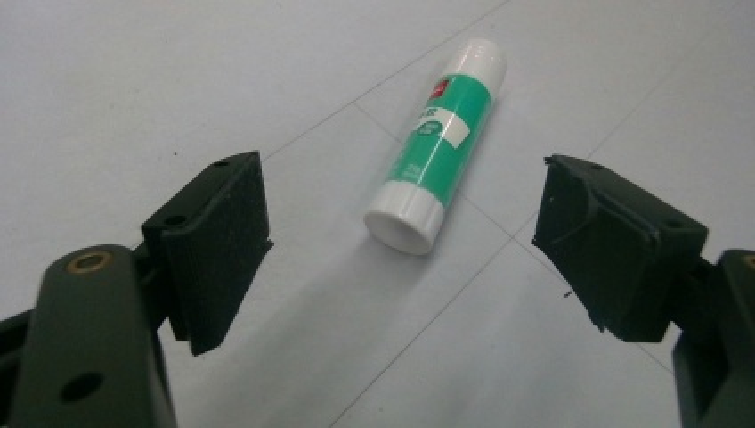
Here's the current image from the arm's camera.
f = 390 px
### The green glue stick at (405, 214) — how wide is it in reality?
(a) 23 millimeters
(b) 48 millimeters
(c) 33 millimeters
a

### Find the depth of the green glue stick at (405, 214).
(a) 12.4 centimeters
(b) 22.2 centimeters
a

